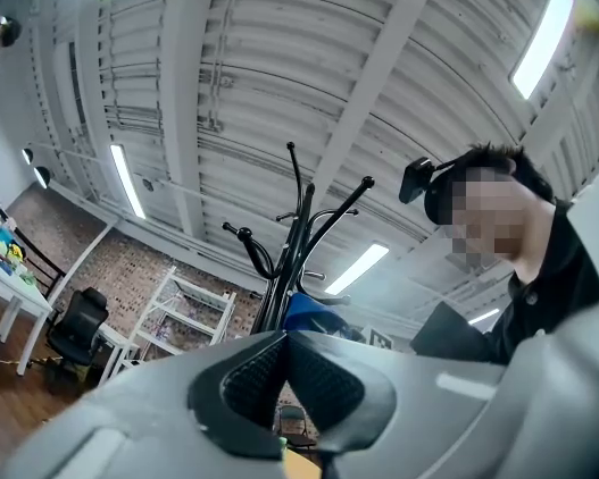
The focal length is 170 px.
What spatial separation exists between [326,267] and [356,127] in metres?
2.269

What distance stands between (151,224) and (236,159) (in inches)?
92.12

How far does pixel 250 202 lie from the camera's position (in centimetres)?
230.5

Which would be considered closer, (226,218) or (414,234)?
(414,234)

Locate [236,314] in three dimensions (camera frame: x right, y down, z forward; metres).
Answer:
(-1.032, 1.268, 2.596)

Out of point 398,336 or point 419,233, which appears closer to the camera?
point 419,233

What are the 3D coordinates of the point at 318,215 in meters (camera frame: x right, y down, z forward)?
(0.056, -0.070, 0.490)

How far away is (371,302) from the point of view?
361.3 centimetres

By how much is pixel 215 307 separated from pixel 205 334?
46.9 centimetres

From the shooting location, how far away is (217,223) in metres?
2.757

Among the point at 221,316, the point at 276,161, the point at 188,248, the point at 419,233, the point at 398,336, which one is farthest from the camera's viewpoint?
the point at 398,336

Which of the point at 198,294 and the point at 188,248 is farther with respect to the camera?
the point at 188,248

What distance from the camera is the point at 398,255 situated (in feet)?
8.089

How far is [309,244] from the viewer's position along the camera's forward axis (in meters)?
0.332

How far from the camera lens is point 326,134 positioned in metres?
1.515

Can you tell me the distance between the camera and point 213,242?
3220 millimetres

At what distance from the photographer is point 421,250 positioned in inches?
85.35

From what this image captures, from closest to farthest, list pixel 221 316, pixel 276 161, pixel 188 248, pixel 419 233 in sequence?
1. pixel 276 161
2. pixel 419 233
3. pixel 221 316
4. pixel 188 248

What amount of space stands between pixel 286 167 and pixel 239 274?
214.3 cm

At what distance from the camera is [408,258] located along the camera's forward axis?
235.0 centimetres

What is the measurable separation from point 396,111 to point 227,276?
3303mm

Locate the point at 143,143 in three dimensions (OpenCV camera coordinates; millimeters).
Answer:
(-2220, -1438, 1745)

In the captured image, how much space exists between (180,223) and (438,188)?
3.574 m
